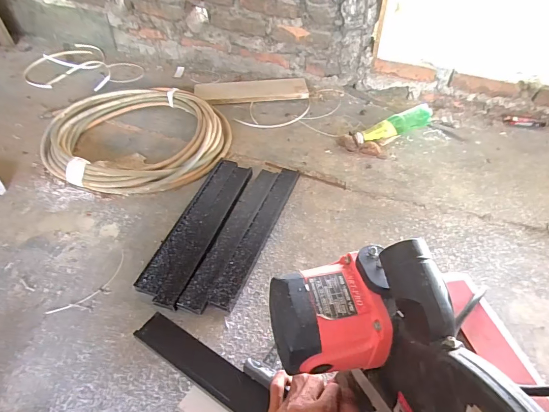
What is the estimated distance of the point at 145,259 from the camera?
692mm

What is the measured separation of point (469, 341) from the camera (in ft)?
1.128

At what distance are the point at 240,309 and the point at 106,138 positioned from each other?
614 mm

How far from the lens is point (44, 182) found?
0.818 m

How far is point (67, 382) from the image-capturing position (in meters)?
0.544

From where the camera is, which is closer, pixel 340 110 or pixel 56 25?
pixel 340 110

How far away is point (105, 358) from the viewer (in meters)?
0.571

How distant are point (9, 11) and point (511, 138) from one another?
1.688 meters

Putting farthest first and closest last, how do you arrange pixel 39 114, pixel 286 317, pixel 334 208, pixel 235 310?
pixel 39 114 → pixel 334 208 → pixel 235 310 → pixel 286 317

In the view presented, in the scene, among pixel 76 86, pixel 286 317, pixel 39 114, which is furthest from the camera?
pixel 76 86

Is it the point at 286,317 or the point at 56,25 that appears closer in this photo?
the point at 286,317

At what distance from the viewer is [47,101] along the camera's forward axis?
1.032m

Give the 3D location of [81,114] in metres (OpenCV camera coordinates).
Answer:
(-0.513, -0.242, 0.944)

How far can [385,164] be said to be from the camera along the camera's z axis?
0.891 m

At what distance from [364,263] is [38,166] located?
0.821 m

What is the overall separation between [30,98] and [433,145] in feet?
3.777

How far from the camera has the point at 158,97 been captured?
101.7 centimetres

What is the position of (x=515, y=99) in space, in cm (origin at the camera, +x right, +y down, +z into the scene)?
(68.7, -30.2, 101.5)

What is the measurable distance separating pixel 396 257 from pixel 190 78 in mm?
1038

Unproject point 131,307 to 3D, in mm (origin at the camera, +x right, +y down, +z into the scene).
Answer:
(-251, 178, 624)

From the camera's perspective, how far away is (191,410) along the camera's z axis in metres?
0.449

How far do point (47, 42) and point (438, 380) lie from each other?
5.117 ft

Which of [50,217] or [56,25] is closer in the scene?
[50,217]
